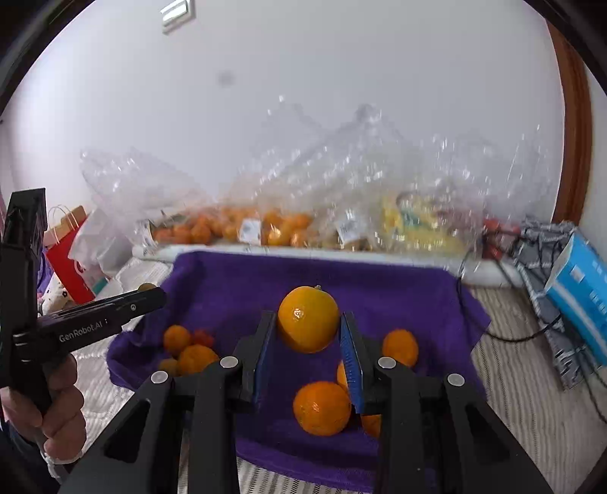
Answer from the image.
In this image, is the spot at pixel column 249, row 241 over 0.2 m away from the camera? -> yep
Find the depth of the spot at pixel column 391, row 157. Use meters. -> About 0.283 m from the camera.
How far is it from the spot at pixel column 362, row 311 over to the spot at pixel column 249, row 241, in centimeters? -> Estimated: 21.1 cm.
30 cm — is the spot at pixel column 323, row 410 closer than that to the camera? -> yep
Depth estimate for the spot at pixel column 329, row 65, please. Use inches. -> Close to 10.8 in.
